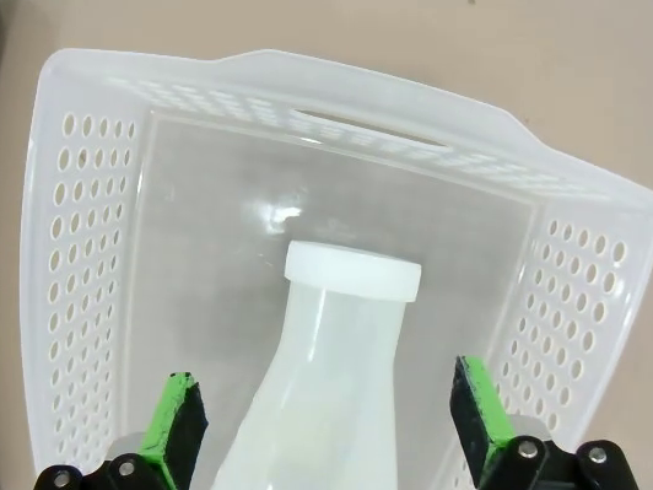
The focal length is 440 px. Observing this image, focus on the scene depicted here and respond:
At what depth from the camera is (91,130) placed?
0.140 metres

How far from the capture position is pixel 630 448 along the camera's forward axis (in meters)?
0.232

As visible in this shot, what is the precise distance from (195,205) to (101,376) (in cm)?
9.5

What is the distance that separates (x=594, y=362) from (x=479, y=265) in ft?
0.246

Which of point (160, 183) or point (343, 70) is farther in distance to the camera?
point (160, 183)

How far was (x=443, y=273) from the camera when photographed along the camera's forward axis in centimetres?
20.3

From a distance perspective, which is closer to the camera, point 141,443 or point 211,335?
point 141,443

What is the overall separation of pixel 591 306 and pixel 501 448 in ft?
0.286

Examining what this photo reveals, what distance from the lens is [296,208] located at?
0.639ft

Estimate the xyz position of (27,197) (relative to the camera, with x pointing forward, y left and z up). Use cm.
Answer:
(11.8, 9.4, 1.7)

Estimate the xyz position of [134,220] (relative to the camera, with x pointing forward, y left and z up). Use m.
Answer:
(0.192, 0.089, 0.012)

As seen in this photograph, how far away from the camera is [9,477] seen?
228 mm

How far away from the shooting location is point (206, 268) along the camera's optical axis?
0.199 metres

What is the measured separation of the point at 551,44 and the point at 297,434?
8.17 inches

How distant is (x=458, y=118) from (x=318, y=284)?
0.072 meters

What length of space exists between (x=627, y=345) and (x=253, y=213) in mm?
223

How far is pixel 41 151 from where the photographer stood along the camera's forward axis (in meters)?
0.118

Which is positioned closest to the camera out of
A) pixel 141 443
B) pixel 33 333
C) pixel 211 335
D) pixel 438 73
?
pixel 141 443

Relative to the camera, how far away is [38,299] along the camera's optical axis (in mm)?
131

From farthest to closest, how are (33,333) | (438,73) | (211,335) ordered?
1. (211,335)
2. (438,73)
3. (33,333)

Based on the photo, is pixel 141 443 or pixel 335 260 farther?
pixel 335 260

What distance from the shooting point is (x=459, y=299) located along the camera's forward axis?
206 millimetres

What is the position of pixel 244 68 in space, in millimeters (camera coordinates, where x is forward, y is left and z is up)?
(114, 22, 49)
